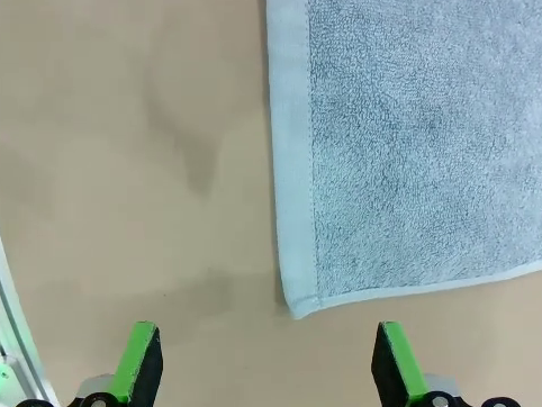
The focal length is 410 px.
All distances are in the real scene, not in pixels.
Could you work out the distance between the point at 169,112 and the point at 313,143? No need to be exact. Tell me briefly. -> About 7 cm apart.
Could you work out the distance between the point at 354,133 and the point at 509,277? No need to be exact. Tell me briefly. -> About 15 cm apart.
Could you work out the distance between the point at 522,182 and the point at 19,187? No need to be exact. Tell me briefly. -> About 28 cm apart.
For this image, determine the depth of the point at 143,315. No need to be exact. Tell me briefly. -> 20 cm from the camera.
